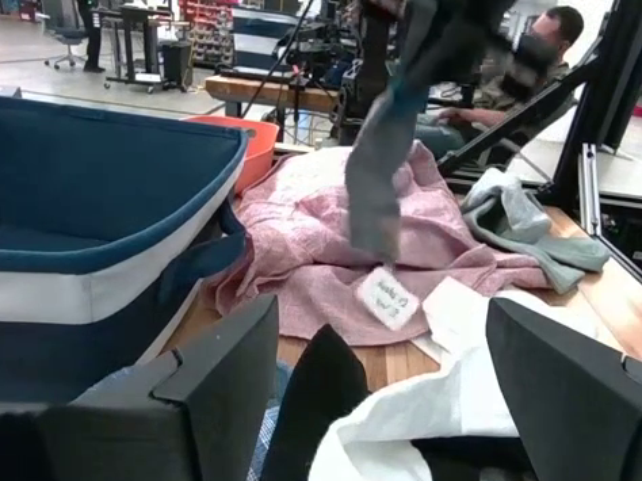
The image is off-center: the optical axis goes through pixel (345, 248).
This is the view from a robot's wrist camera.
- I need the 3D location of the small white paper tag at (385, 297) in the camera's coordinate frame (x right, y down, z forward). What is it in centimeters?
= (3.9, 4.6, 41.9)
